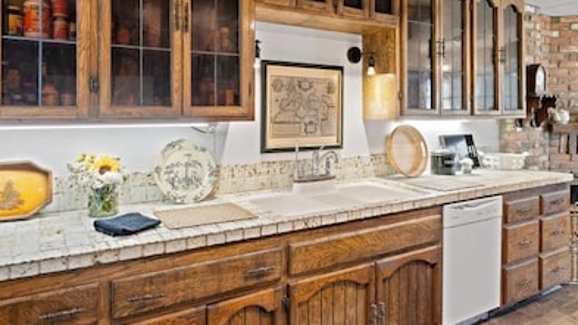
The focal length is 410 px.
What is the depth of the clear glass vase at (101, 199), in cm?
190.2
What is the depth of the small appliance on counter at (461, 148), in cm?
350.2
